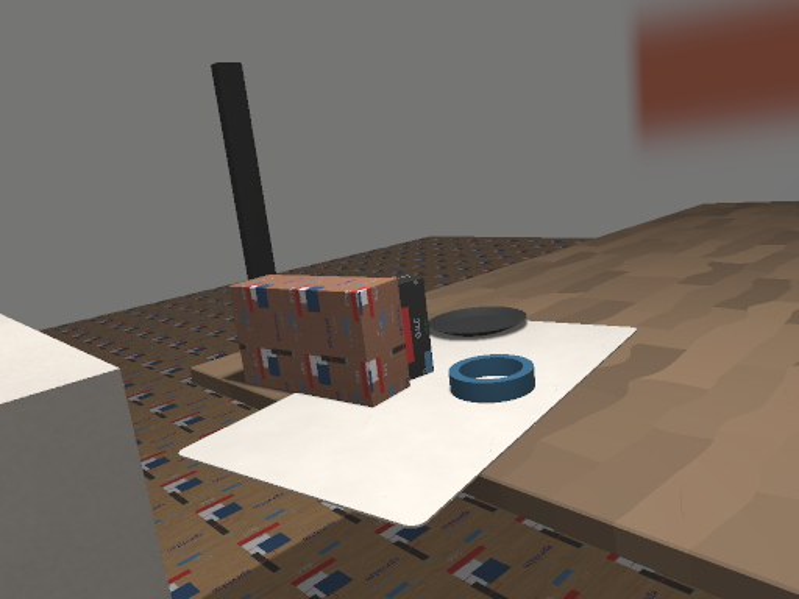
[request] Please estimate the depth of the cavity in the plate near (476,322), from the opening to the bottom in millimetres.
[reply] about 10 mm
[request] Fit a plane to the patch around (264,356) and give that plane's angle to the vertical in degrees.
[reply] about 0 deg
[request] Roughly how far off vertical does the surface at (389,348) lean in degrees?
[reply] about 0 deg
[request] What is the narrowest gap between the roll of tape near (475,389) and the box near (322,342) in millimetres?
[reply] about 53 mm
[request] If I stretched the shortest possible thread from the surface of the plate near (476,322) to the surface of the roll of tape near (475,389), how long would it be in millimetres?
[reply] about 140 mm
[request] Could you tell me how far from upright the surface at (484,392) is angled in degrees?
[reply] about 0 deg
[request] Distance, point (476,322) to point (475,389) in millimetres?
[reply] about 334 mm
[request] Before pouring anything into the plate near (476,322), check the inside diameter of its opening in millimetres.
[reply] about 156 mm
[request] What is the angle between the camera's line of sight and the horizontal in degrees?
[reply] about 12 deg
